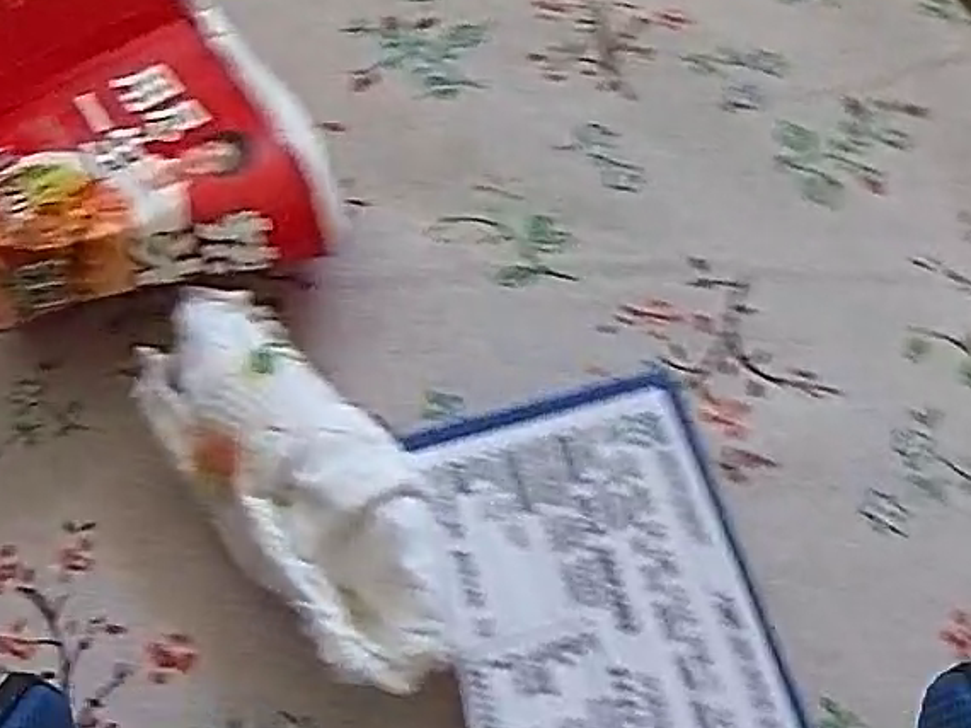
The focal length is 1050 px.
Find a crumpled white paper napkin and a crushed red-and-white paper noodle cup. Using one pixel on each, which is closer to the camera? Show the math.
Crumpled white paper napkin: at (316, 495), depth ~ 18.0 cm
Crushed red-and-white paper noodle cup: at (94, 118), depth ~ 23.3 cm
Compare the depths: 18.0 < 23.3
Answer: crumpled white paper napkin
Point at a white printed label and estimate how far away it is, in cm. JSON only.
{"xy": [619, 628], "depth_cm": 18.1}
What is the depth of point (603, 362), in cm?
23.2
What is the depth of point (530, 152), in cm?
26.3
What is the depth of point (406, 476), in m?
0.183
